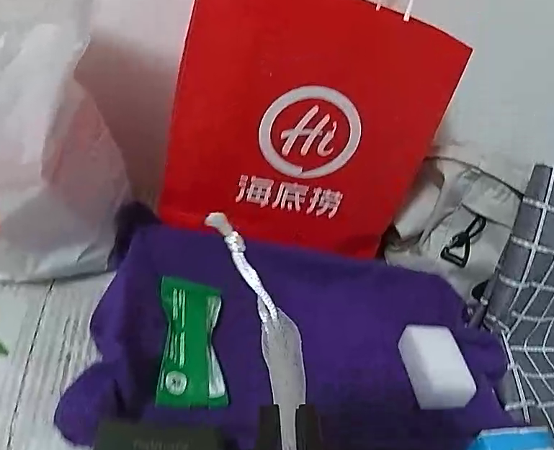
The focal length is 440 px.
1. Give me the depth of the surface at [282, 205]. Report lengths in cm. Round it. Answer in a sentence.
The range from the camera to the surface at [282, 205] is 41 cm.
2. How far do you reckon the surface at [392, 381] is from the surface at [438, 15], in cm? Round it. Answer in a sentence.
Taking depth into account, the surface at [392, 381] and the surface at [438, 15] are 38 cm apart.
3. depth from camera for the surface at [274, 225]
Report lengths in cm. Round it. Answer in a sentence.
Relative to the camera, the surface at [274, 225] sits at a depth of 42 cm.
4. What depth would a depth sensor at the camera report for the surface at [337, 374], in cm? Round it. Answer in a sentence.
The camera is separated from the surface at [337, 374] by 36 cm.
